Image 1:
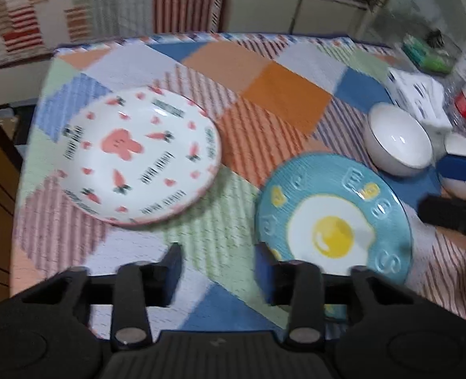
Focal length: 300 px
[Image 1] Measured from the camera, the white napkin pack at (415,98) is 44 cm away.
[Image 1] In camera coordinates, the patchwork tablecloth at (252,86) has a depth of 46 cm.
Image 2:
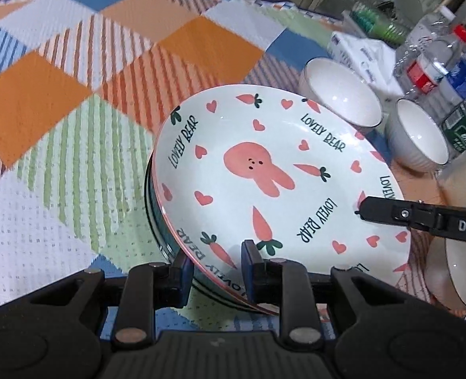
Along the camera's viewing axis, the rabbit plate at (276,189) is 21 cm out.
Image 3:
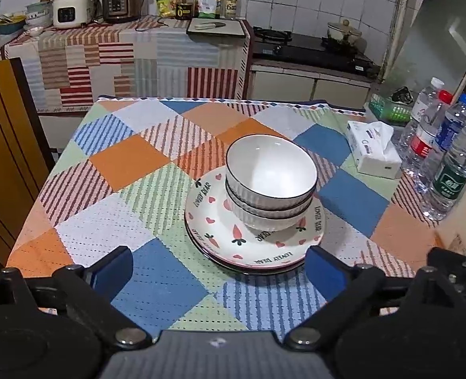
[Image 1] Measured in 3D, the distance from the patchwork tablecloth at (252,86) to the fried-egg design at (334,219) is 25 cm.
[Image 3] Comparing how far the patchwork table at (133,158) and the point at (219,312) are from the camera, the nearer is the point at (219,312).
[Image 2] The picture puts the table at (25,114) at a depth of 24 cm.
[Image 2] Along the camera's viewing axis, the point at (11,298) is 17 cm out.
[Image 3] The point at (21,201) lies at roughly 61 cm from the camera.
